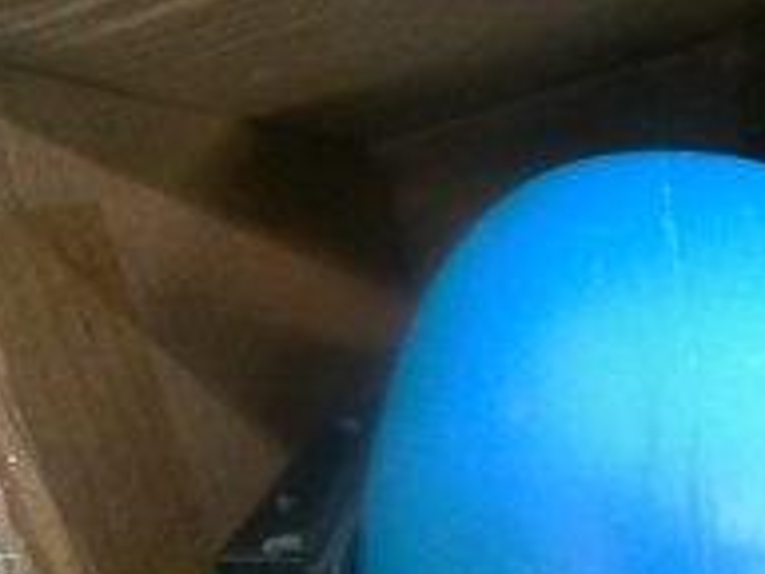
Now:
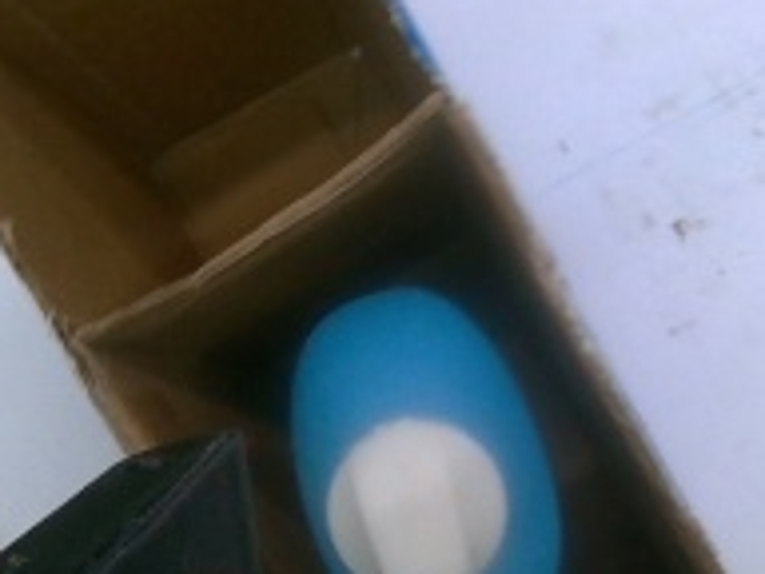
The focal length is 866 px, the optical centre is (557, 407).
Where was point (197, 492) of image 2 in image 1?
on the gripper
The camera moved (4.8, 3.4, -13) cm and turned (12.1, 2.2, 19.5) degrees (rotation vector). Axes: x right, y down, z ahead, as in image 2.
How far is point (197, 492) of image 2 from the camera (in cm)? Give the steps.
Same point in image 1: it moves with the camera, so can't triangulate
Depth by eye ≈ 8.4 cm
